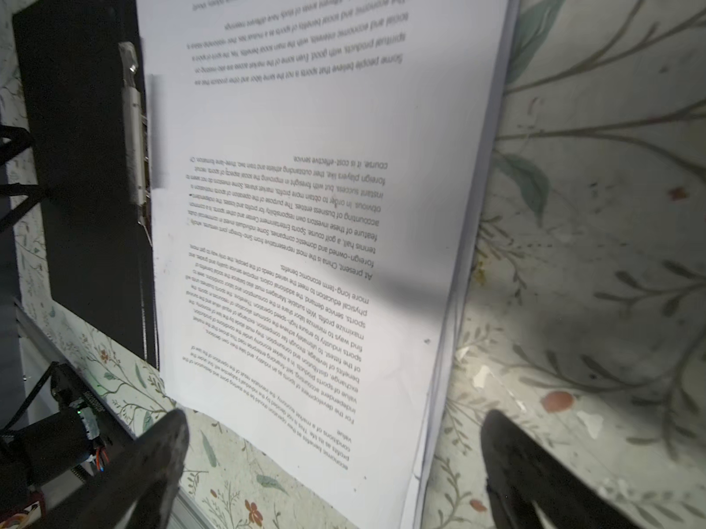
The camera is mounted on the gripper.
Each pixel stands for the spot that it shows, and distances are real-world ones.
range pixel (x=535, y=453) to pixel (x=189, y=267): 21.4 cm
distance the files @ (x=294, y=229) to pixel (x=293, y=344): 6.3 cm
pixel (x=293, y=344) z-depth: 17.2 cm
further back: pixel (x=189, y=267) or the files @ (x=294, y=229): pixel (x=189, y=267)
